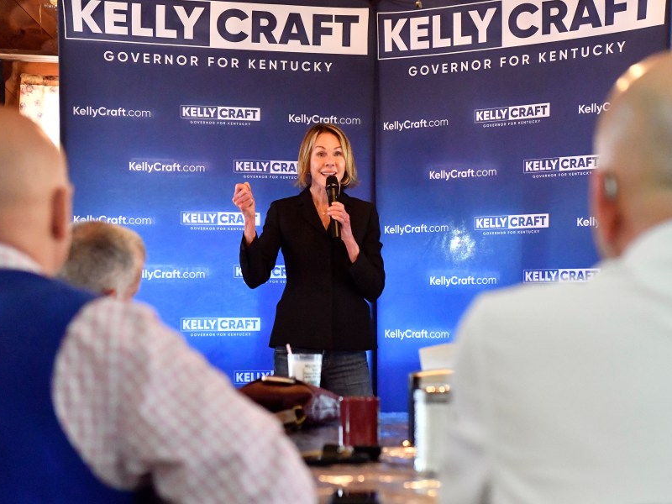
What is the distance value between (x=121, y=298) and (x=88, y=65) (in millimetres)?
3033

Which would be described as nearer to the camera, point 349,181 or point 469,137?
point 349,181

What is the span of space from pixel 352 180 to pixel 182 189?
1328 millimetres

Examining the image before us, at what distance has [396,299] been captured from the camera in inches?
204

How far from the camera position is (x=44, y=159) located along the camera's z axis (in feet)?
4.19

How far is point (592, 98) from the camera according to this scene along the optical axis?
4810 millimetres

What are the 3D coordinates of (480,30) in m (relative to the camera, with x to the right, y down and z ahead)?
(0.84, -1.28, 5.07)

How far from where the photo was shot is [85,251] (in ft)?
7.35

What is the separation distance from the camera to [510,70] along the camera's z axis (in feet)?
16.5

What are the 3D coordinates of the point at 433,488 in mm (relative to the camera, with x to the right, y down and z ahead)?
(187, 457, 1692)

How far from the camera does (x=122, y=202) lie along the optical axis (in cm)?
496

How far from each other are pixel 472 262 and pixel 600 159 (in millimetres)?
3937

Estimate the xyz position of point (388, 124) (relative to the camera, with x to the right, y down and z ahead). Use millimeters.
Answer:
(313, -759, 5223)

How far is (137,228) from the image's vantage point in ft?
16.3

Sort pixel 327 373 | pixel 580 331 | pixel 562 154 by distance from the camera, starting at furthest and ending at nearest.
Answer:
pixel 562 154, pixel 327 373, pixel 580 331

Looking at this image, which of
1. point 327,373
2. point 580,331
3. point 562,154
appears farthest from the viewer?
point 562,154

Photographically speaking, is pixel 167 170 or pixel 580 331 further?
pixel 167 170

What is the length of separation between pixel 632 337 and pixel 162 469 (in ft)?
1.96

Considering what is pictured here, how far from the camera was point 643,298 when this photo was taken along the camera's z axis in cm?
99

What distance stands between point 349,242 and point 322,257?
0.61ft

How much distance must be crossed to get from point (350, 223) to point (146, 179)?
1551 mm

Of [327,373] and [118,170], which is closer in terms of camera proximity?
[327,373]

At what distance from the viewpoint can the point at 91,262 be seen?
224 cm
